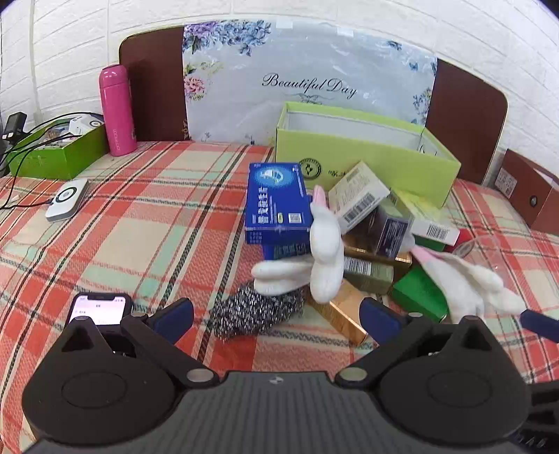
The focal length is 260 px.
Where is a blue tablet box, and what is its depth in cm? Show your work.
Position in the image: (278, 218)
Edge pixels: (246, 204), (309, 204)
Span in pixels = 309 - 246 = 63 px
True span: about 5.6 cm
Depth = focal length * true span / span in pixels = 260 * 5.6 / 63 = 23.1 cm
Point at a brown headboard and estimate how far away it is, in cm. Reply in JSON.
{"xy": [466, 115], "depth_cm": 39.4}
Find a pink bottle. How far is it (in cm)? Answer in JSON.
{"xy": [113, 78], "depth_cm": 36.4}
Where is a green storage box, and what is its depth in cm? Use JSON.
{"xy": [328, 140], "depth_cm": 32.0}
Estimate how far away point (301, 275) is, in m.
0.19
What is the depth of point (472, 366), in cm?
4.9
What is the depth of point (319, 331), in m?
0.21
